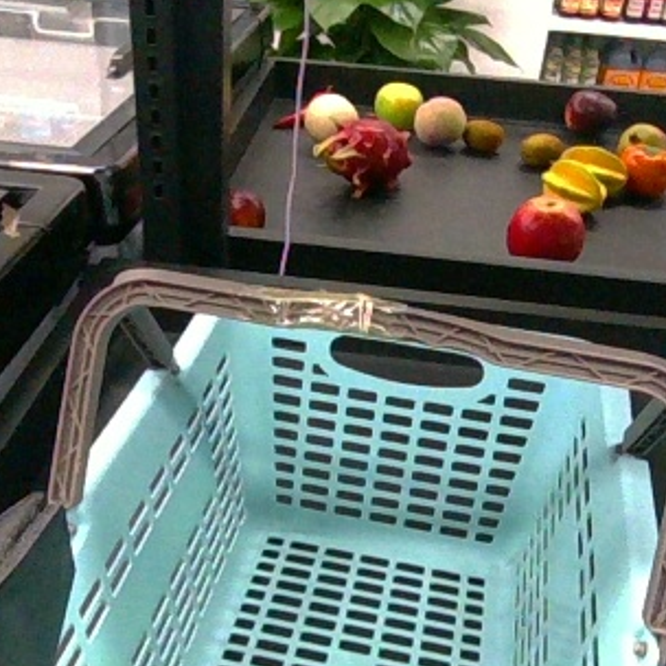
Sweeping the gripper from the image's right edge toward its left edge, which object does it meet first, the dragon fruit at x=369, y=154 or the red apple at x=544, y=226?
the red apple
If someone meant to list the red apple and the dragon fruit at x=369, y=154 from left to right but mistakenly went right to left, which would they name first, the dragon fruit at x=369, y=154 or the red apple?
the red apple
